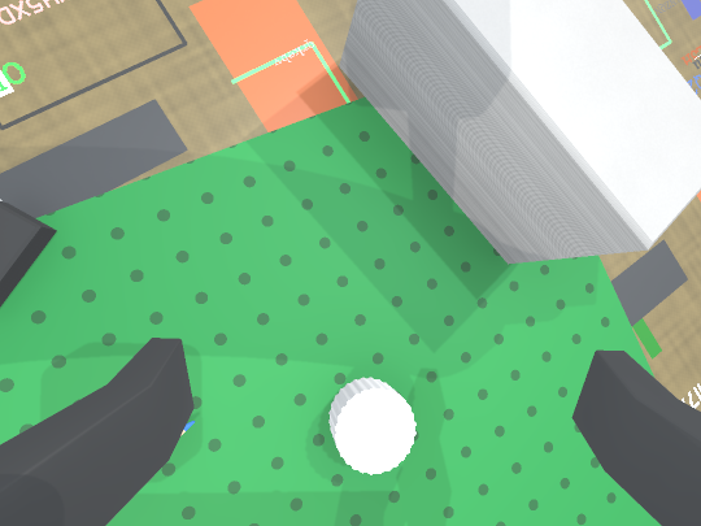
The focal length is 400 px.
pixel column 575, row 181 depth from viewpoint:
11.5 cm
the cap located at column 371, row 425 depth from viewpoint:
15.1 cm
pixel column 92, row 346 depth from viewpoint:
15.2 cm
pixel column 210, row 227 depth from viewpoint:
16.2 cm
pixel column 488, row 147 depth from viewpoint:
13.5 cm
